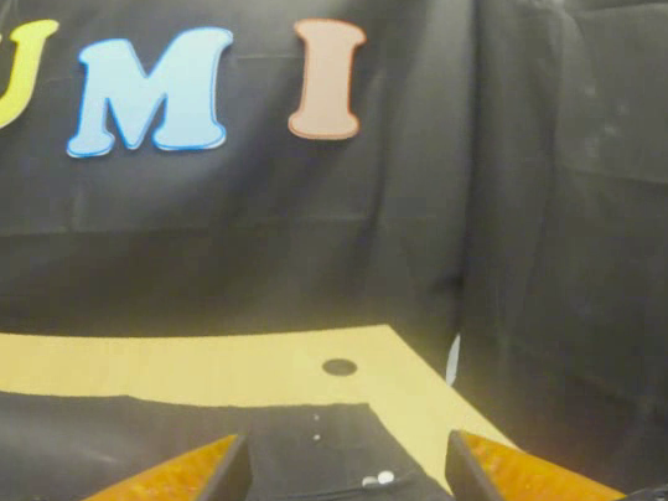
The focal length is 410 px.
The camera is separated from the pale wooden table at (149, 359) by 0.552 meters.
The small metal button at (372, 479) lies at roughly 0.317 meters from the camera.
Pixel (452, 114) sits 0.792 meters from the camera.
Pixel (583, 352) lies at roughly 0.563 meters from the camera.
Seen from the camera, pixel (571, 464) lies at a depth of 0.520 meters.
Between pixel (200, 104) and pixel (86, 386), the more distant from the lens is pixel (200, 104).
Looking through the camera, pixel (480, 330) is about 0.815 meters away.
